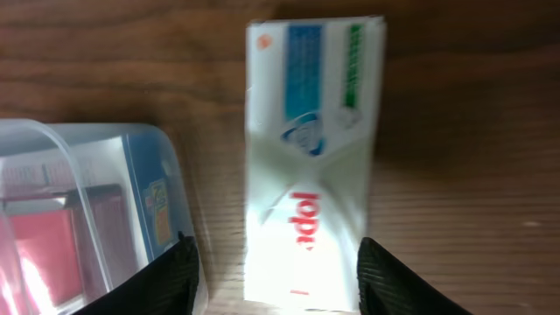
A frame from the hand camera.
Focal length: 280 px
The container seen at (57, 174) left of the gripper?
yes
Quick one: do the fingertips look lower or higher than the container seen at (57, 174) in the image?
lower
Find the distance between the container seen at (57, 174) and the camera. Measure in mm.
~161 mm
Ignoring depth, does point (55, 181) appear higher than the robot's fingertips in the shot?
yes
